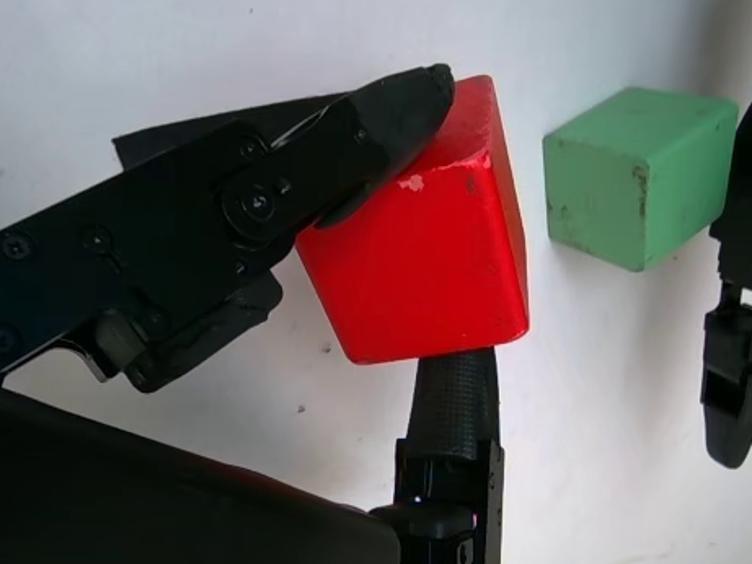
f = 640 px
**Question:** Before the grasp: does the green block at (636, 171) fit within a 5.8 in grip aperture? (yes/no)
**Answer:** yes

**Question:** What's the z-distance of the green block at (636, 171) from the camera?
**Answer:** 216 mm

